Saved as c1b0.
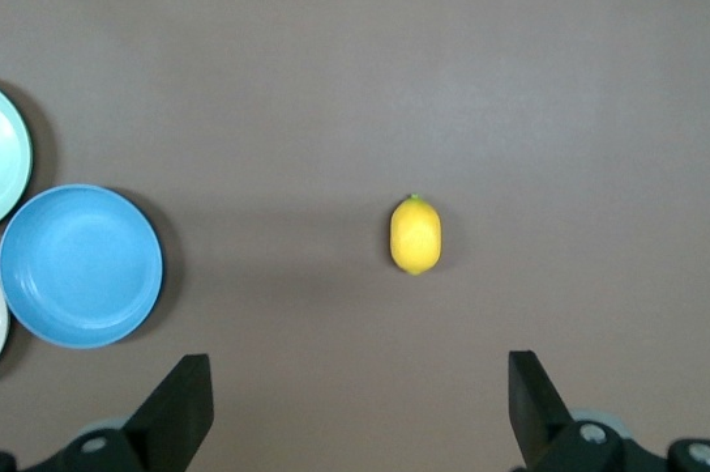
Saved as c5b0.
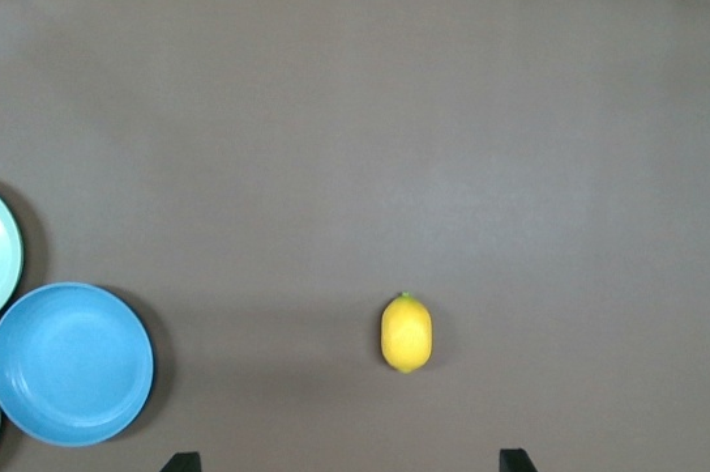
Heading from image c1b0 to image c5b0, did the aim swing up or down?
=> Up
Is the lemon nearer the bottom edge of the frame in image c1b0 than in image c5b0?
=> No
